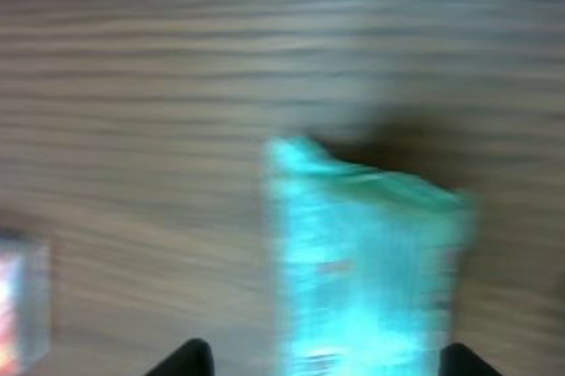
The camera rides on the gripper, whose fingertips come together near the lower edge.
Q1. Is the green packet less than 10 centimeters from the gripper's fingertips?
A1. yes

